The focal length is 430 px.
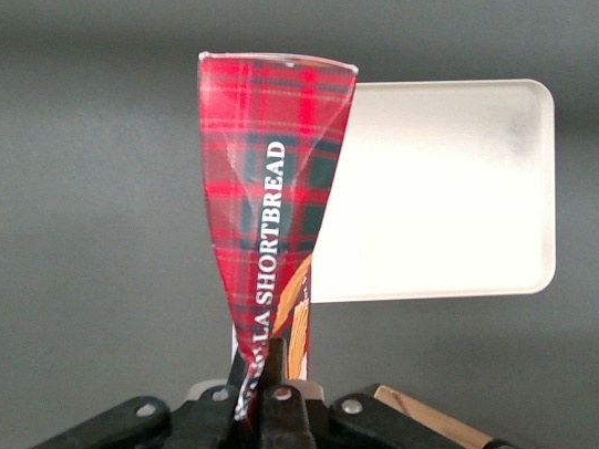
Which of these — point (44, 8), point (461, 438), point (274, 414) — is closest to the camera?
point (274, 414)

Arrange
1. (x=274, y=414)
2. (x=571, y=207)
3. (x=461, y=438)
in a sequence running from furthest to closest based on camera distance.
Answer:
(x=571, y=207) → (x=461, y=438) → (x=274, y=414)

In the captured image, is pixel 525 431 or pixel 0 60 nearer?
pixel 0 60

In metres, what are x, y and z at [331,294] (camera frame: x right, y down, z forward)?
(0.040, 0.088, 0.539)

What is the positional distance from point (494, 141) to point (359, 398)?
0.506 m

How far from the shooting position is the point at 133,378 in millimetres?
536

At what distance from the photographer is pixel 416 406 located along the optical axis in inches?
20.35

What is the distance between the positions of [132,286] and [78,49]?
0.298m

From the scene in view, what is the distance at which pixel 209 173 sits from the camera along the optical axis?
0.374 feet

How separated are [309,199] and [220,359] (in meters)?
0.472

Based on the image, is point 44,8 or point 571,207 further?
point 571,207

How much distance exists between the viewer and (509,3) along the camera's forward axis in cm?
52.9

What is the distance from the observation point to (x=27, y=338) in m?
0.527

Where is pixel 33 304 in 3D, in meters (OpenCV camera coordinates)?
(-0.331, 0.100, 0.525)

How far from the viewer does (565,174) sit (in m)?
0.545

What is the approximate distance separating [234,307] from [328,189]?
42 mm

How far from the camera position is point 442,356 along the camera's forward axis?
55.2 cm

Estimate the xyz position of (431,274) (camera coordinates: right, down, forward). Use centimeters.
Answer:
(16.5, 6.3, 54.3)

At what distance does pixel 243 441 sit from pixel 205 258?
43.0 centimetres

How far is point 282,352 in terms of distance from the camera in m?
0.146

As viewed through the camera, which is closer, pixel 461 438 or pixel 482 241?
pixel 461 438

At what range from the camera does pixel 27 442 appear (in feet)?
1.755

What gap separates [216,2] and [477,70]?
0.331 meters
